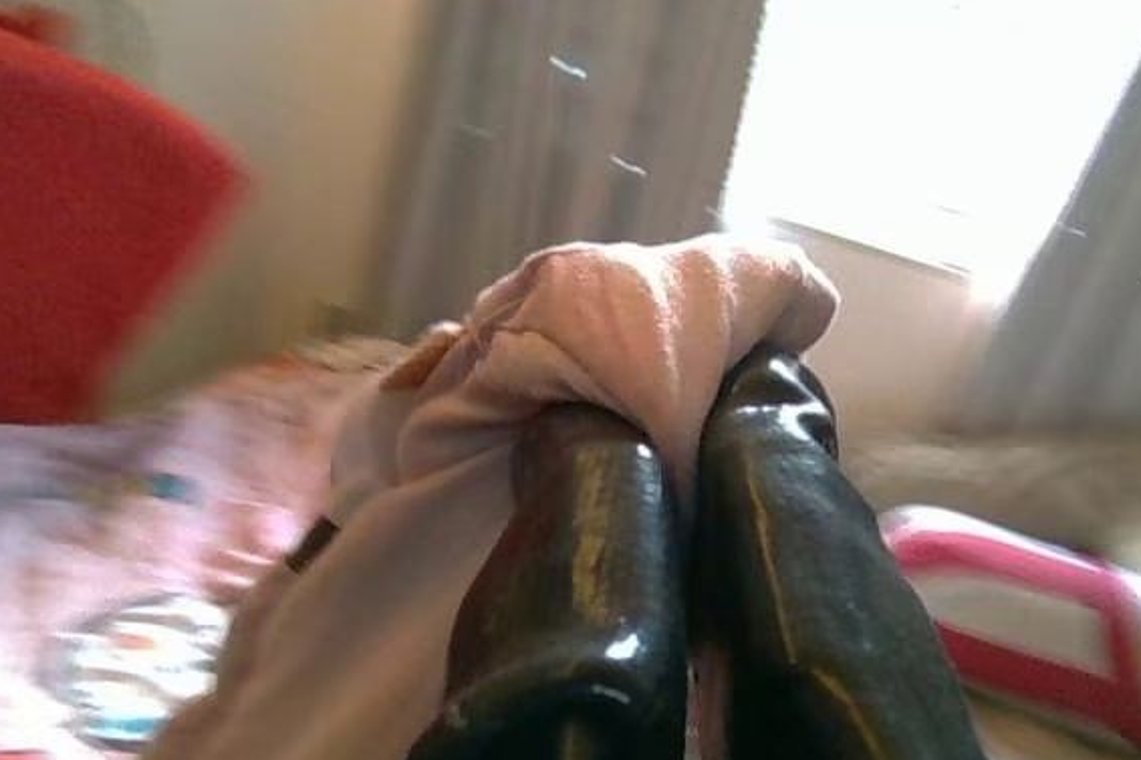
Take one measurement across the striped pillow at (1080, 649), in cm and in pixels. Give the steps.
Real span ~ 21.0 cm
Opposite edges: (1060, 724), (1104, 561)
Span in the image = sqrt((1104 - 1060)**2 + (724 - 561)**2) = 169 px
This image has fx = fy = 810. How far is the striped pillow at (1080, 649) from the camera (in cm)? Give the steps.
Distance from the camera = focal length * real span / span in the image = 810 * 21.0 / 169 = 100.7 cm
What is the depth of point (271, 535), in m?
0.851
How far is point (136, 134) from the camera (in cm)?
85.5
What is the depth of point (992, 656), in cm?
96.3
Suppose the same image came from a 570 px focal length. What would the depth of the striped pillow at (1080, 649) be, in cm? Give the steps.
Distance from the camera = focal length * real span / span in the image = 570 * 21.0 / 169 = 70.8 cm
